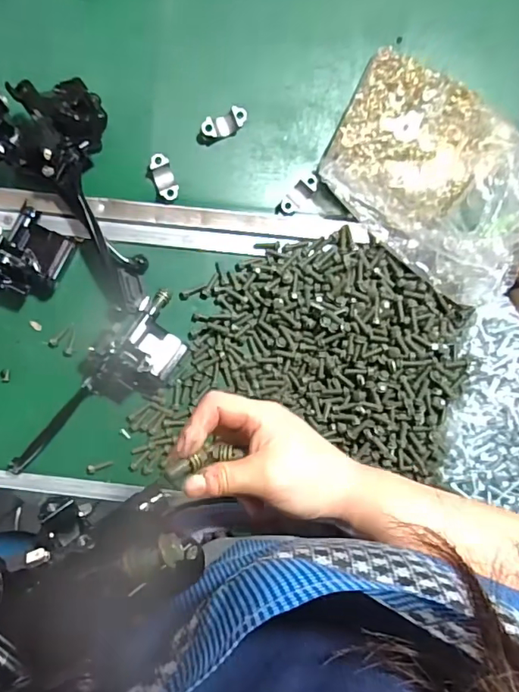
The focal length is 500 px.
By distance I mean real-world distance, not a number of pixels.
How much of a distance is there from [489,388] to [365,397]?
0.111 m

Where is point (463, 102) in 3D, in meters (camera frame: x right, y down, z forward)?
(0.180, -0.218, 0.511)

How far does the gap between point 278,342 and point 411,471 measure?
0.183 metres

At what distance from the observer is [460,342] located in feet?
1.657

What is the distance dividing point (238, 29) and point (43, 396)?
410 mm

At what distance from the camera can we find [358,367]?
1.622ft

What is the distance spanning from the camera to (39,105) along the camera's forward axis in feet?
1.487

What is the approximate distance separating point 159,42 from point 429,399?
430 millimetres

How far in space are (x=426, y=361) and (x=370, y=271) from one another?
99mm

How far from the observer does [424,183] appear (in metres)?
0.497

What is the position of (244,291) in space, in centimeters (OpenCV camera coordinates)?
(-1.8, -5.2, 50.7)

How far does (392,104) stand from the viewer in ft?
1.648

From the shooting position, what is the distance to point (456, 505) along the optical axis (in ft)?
1.083

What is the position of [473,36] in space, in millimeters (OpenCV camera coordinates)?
(201, -296, 552)

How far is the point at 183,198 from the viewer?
1.661ft

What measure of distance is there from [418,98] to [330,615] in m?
0.472

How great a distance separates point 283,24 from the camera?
525mm

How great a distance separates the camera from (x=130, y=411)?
50.4 cm
